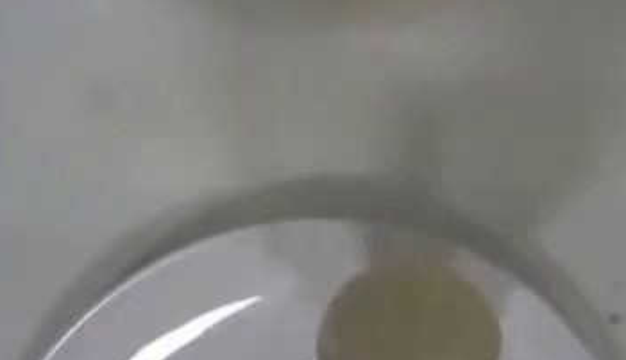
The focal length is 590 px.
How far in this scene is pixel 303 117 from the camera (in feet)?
1.040

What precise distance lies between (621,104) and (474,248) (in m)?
0.116

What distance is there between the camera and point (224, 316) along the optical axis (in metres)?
0.291

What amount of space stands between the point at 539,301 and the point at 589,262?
0.127 ft

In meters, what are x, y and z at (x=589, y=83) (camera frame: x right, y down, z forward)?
(0.154, -0.054, 0.317)

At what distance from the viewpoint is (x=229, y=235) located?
289 mm

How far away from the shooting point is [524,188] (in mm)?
310

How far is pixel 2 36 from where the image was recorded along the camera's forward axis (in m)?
0.327

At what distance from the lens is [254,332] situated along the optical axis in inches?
11.46

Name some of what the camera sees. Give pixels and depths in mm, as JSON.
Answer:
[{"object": "plate", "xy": [158, 296], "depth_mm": 288}]

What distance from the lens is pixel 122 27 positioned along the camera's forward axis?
1.070 feet

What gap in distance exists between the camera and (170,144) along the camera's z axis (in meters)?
0.317

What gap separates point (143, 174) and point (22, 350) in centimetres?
10.6

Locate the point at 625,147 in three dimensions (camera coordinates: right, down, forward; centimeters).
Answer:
(17.4, -1.8, 31.2)

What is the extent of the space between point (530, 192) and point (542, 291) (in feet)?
0.177
